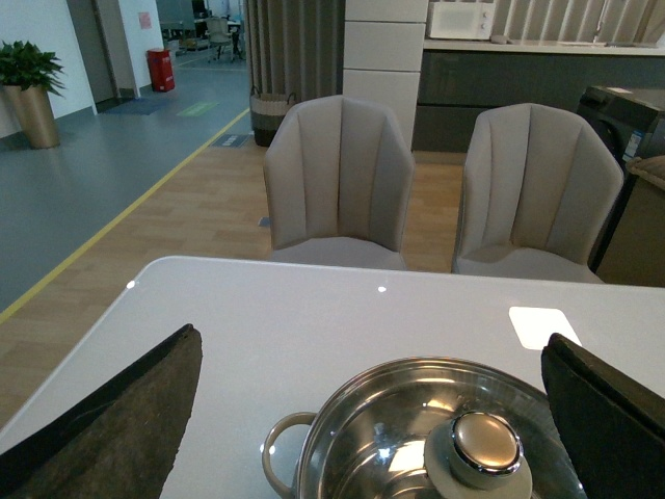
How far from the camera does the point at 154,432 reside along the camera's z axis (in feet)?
0.257

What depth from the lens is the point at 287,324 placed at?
2.151ft

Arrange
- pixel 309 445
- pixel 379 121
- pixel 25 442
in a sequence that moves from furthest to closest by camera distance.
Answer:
pixel 379 121, pixel 309 445, pixel 25 442

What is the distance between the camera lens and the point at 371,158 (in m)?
1.347

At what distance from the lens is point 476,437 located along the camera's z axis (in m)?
0.266

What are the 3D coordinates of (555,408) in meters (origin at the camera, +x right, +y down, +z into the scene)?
(0.051, 0.035, 0.094)

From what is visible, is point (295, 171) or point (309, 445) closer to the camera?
point (309, 445)

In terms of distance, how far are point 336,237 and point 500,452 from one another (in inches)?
49.33

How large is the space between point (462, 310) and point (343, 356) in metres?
0.228

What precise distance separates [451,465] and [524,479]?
0.045 meters

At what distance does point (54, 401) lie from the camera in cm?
51.7

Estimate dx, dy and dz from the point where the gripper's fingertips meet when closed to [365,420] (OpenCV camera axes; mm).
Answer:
(21, 126, 267)

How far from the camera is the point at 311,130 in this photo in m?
1.347

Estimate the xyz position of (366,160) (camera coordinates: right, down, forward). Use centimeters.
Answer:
(11.3, -30.7, 135.6)

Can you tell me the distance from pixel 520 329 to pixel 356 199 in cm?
84.8

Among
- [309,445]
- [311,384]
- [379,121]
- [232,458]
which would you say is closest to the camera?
[309,445]

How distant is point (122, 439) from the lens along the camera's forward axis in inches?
2.69

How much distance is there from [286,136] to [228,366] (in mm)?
904

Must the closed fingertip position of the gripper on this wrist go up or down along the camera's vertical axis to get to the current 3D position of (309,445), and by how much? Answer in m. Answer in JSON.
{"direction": "down", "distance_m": 0.129}

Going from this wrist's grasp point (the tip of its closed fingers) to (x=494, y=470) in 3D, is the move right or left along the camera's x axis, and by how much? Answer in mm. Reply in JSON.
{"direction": "right", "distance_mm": 90}

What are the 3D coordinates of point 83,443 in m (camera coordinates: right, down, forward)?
(-0.038, 0.029, 0.062)

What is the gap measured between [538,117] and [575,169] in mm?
193

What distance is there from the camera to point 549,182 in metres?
1.294

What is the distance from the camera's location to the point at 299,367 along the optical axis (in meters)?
0.582

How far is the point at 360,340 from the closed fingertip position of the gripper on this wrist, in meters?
0.539

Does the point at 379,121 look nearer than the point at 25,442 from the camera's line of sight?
No

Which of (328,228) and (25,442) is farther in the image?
(328,228)
